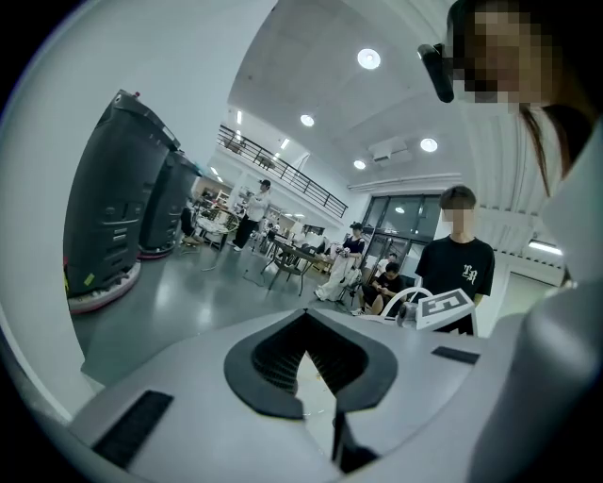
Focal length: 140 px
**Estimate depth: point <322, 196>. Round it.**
260 inches.

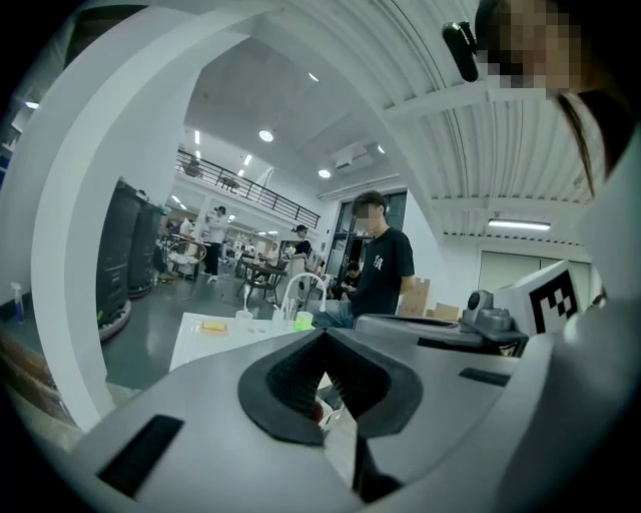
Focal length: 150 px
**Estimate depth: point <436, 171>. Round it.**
69 inches.

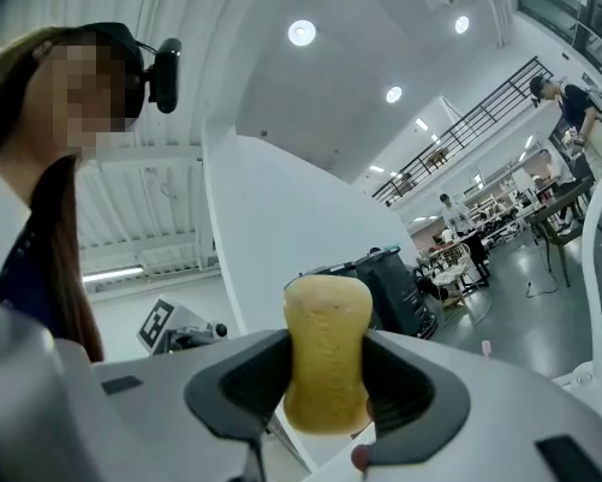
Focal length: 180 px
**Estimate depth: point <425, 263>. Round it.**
125 inches.

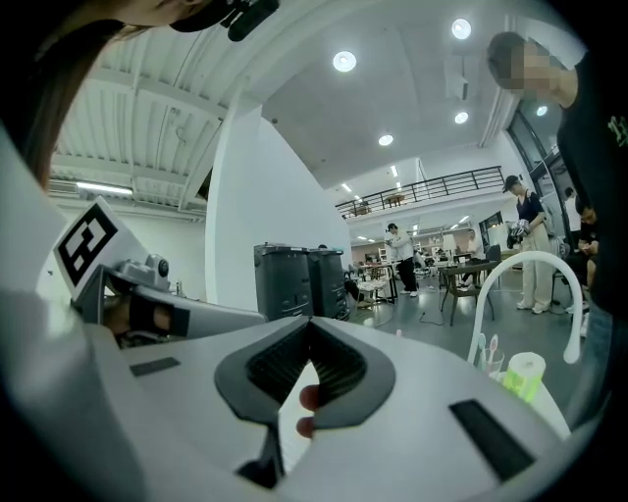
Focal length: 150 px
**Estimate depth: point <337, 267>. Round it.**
80 inches.

